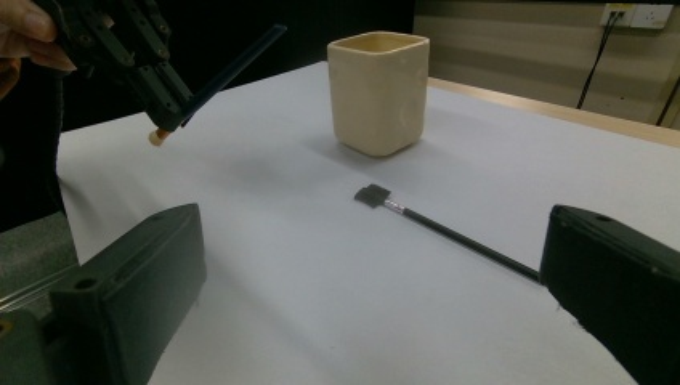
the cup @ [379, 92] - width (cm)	9.7
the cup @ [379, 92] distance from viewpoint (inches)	12.7
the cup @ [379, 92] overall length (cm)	13.9
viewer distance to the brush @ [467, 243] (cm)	25.6
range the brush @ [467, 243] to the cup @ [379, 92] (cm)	15.8
